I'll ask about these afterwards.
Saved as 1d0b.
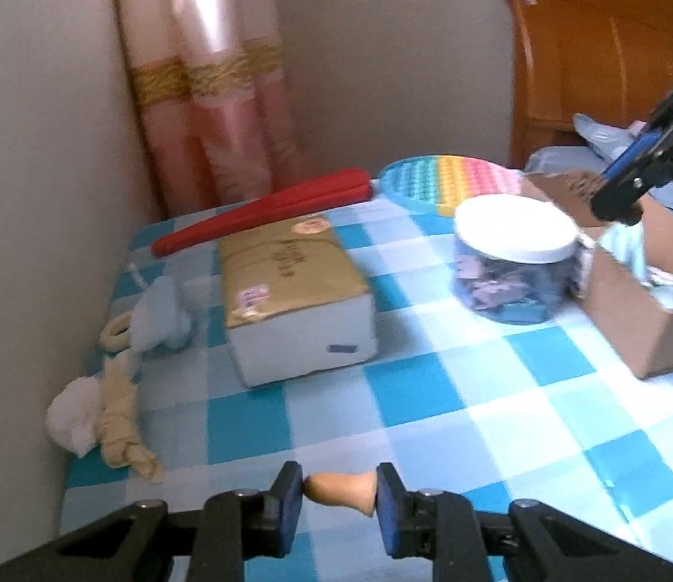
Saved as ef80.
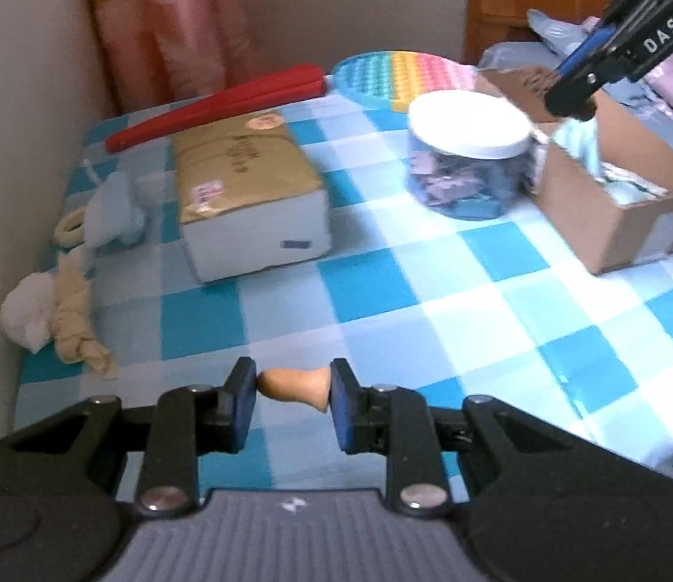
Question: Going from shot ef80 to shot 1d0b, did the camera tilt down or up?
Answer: Up.

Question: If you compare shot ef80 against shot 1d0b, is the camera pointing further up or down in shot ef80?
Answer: Down.

